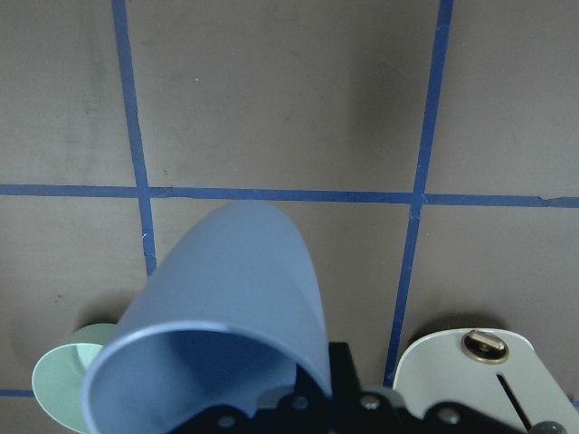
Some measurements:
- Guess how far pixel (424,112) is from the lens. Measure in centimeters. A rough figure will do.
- About 33 cm
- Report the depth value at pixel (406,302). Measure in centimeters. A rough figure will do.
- About 41 cm
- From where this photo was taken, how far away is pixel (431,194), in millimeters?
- About 362 mm
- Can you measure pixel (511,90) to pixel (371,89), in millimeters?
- About 109 mm
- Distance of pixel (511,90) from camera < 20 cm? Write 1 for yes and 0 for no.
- 0
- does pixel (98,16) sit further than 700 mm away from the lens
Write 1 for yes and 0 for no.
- 0
